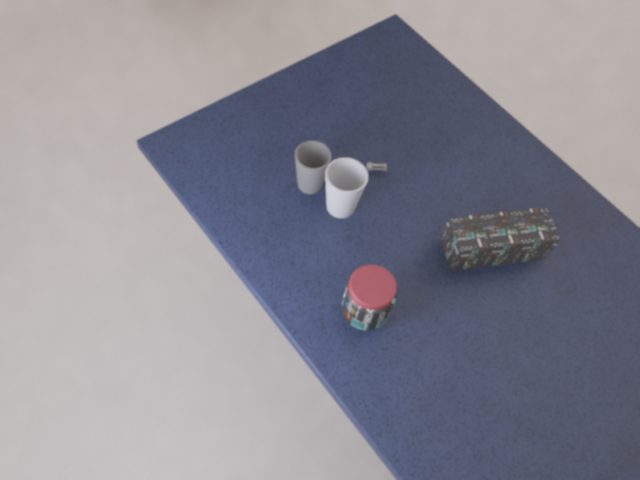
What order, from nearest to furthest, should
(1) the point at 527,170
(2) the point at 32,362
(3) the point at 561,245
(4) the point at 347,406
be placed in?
1. (4) the point at 347,406
2. (3) the point at 561,245
3. (1) the point at 527,170
4. (2) the point at 32,362

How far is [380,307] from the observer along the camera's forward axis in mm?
1036

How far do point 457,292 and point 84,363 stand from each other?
1.136 m

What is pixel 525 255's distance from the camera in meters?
1.188

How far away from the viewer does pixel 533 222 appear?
1.169 m

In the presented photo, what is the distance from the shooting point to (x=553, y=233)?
45.66 inches

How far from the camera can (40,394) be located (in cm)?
173.3

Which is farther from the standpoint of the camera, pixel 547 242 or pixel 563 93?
pixel 563 93

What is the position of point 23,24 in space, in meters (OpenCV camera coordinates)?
(-1.145, -0.832, 2.446)

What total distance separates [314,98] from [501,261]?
20.98 inches

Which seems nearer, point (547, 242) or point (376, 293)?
point (376, 293)

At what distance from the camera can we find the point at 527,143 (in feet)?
4.485

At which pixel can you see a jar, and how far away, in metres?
(369, 297), 1.038 metres

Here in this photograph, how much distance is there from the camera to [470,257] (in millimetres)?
1153

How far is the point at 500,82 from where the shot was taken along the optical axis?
2494 millimetres

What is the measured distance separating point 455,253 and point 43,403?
1.223m

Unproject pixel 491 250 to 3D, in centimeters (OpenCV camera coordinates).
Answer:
(30.9, 1.9, 114.3)

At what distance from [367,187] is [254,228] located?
0.805 ft

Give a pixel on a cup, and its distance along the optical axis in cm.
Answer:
[345,180], 121.9 cm
